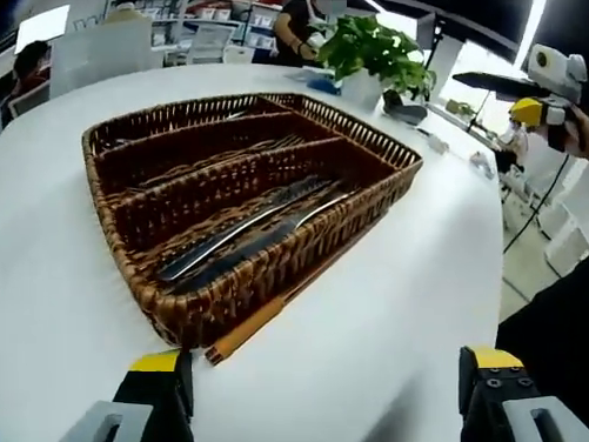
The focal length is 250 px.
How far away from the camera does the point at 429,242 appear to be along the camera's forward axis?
0.25 meters

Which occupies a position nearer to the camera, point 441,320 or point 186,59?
point 441,320

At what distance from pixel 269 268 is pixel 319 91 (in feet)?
2.58

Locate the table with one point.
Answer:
(58, 275)

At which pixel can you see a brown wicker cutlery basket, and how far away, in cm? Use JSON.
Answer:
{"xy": [387, 152], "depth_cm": 34.0}

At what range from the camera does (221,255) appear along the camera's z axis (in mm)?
167

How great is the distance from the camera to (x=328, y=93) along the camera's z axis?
0.76 metres

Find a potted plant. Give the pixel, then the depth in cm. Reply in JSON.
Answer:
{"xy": [381, 52], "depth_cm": 56.4}

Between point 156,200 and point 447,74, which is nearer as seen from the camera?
point 156,200

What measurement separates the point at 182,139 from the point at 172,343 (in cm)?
18.9

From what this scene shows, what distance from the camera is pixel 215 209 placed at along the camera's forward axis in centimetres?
19.4

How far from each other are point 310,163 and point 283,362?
0.651ft

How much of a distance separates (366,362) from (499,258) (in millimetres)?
286

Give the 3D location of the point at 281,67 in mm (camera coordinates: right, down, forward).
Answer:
(-83, -792, 1100)

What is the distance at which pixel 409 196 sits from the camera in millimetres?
315

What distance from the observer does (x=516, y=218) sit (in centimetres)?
259.8

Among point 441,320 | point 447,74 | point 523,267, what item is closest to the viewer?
point 441,320

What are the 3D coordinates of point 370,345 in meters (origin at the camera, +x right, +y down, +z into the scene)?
(0.051, 0.083, 0.146)

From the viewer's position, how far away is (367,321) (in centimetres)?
16.0

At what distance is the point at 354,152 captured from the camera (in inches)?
10.83
